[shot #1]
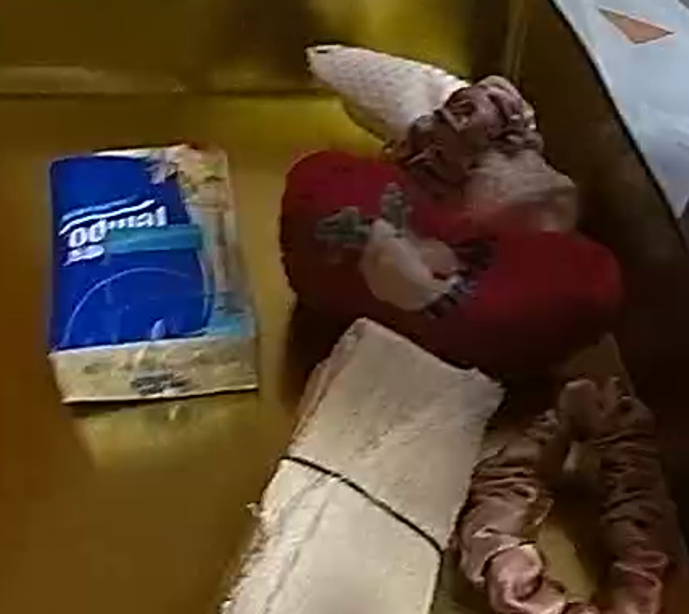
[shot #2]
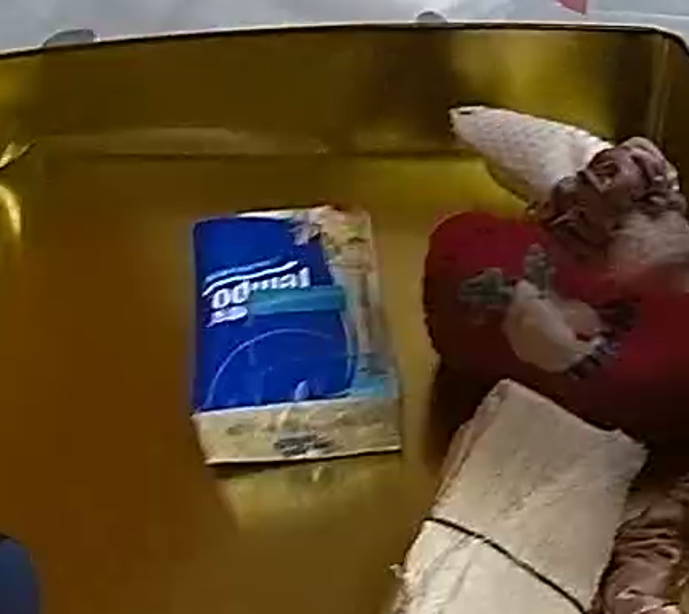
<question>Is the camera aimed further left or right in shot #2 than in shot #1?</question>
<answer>Left.</answer>
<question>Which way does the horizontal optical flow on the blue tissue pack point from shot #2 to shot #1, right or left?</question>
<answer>Left.</answer>
